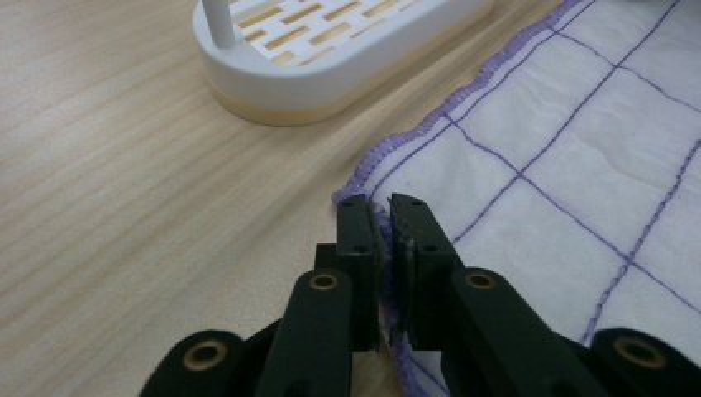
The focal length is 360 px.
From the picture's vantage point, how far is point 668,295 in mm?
114

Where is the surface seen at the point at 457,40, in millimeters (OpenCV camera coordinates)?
(51, -77, 173)

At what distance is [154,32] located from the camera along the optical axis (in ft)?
0.529

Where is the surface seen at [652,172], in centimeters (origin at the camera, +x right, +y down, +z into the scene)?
(11.8, -1.0, 13.9)

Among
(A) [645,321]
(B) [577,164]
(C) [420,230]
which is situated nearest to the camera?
(C) [420,230]

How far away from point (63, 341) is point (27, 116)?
89 millimetres

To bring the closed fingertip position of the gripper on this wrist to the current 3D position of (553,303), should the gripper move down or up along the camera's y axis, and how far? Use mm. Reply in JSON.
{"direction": "down", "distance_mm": 25}

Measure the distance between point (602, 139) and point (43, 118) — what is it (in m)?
0.218

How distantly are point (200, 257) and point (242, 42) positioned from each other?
2.89 inches

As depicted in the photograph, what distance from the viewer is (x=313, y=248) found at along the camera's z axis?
0.114 meters

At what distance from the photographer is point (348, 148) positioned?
135 mm

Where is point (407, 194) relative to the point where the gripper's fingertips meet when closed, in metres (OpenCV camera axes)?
(0.008, -0.009, 0.000)

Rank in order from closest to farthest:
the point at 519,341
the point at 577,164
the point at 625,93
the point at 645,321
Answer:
the point at 519,341, the point at 645,321, the point at 577,164, the point at 625,93

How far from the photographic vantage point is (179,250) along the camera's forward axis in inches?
4.36

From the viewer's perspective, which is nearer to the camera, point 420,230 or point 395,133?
point 420,230

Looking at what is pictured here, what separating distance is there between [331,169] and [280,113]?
28 mm

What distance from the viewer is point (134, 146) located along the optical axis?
0.129 metres

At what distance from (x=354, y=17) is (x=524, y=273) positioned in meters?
0.125

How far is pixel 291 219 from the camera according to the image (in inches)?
4.68

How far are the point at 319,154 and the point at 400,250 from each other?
0.204 ft

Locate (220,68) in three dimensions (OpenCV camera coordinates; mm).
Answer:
(-44, -44, 122)

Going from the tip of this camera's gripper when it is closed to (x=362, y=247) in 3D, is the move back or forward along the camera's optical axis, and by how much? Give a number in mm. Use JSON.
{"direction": "back", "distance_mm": 36}

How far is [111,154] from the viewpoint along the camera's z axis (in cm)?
12.7

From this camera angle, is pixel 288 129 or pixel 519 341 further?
pixel 288 129

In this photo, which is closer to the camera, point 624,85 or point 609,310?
point 609,310

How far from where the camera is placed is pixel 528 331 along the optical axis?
5.3 cm

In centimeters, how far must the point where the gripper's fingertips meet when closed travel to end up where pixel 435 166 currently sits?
3.5
